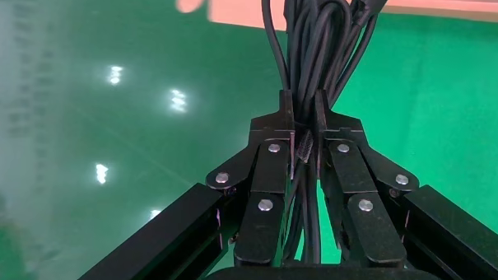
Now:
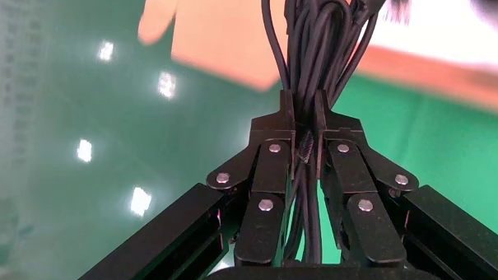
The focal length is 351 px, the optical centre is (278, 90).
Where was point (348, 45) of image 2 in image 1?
on the gripper
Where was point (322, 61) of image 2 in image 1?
on the gripper
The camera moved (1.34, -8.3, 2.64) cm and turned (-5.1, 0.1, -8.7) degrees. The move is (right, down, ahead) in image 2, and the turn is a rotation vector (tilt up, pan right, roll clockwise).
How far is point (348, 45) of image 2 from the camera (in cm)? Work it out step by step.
Same point in image 1: it moves with the camera, so can't triangulate
Depth by eye ~ 16.1 cm
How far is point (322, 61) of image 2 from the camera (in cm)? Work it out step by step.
Same point in image 1: it moves with the camera, so can't triangulate
Depth by eye ~ 15.3 cm
